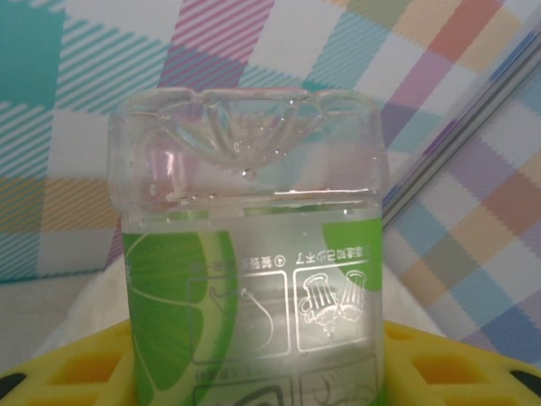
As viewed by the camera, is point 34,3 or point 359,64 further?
point 359,64

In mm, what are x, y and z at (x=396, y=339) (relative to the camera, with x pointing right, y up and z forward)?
(27, -29, 76)

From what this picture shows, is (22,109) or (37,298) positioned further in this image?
(37,298)

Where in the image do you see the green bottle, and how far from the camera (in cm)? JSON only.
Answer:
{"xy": [252, 254], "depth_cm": 5.7}

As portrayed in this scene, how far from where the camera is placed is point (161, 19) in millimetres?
310

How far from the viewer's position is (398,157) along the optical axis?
69.6 centimetres

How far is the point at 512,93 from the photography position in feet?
2.13

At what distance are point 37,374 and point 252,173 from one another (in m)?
0.05

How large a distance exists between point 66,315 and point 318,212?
486 millimetres

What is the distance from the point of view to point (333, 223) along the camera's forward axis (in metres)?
0.06

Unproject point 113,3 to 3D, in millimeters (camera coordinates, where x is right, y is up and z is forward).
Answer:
(-128, 163, 284)

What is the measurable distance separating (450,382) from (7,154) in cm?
40.2

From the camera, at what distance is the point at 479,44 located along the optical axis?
0.55 metres

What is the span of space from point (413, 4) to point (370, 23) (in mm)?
62

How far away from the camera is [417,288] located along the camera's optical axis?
80.8 centimetres

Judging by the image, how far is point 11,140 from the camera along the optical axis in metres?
0.33

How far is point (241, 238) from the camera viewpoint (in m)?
0.06

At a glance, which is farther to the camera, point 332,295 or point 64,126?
point 64,126
